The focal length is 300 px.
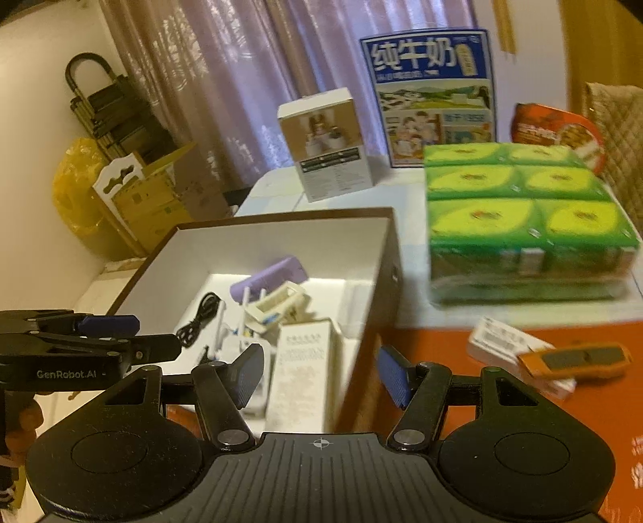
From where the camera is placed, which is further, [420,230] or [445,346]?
[420,230]

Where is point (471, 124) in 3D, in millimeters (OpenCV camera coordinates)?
(275, -282, 449)

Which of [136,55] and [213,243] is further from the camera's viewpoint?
[136,55]

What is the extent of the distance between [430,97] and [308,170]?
26.7cm

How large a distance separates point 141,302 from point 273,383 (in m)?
0.244

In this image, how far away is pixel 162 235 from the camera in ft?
3.910

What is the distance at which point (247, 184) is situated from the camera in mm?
1837

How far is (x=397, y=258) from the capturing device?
1.083 ft

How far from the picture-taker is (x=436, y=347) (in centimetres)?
30.9

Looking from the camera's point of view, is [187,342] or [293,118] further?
[293,118]

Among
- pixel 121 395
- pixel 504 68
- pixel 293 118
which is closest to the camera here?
pixel 121 395

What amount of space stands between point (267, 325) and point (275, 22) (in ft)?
4.582

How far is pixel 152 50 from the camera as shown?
3.821 feet

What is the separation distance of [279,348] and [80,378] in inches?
9.02

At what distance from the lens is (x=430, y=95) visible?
44.0 centimetres

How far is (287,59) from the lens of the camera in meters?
1.137

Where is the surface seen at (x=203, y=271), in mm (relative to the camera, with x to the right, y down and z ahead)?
(-208, -12, 505)

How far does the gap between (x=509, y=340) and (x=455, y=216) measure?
0.143 metres

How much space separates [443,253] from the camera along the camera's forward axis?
0.283 meters

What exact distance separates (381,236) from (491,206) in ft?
0.439

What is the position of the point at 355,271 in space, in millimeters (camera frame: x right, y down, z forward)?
(46, -9, 394)

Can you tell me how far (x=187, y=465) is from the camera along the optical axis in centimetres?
4.5

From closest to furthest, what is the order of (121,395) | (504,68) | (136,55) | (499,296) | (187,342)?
(121,395) < (499,296) < (187,342) < (504,68) < (136,55)
